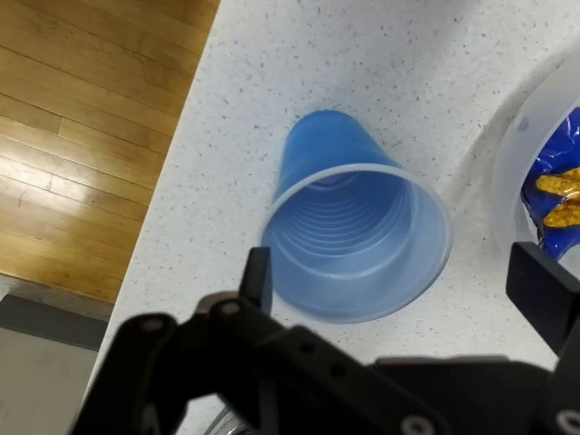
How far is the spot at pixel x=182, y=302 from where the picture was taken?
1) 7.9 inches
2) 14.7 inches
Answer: 2) 14.7 inches
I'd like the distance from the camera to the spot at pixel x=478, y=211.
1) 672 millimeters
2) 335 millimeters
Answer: 2) 335 millimeters
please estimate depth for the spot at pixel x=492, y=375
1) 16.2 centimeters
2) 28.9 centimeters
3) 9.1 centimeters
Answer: 3) 9.1 centimeters
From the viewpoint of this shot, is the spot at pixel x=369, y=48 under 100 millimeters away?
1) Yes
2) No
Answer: 2) No
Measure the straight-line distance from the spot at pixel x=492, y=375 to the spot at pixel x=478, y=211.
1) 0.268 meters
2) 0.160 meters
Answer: 1) 0.268 meters
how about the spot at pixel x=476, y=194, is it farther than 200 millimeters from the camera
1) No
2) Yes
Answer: 2) Yes
